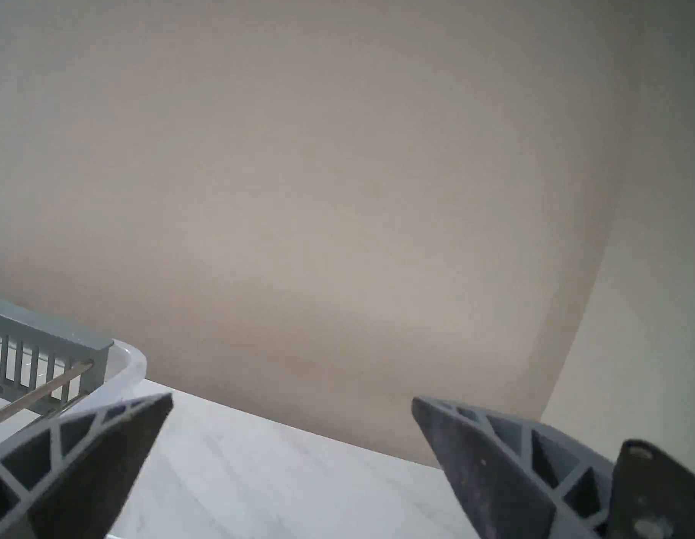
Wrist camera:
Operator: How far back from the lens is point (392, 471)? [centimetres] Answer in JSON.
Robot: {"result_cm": 68.5}
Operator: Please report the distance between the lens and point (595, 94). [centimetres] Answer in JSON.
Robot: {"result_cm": 96.2}
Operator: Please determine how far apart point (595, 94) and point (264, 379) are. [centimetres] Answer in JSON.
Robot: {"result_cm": 118.9}
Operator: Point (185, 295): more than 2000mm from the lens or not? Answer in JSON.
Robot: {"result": false}
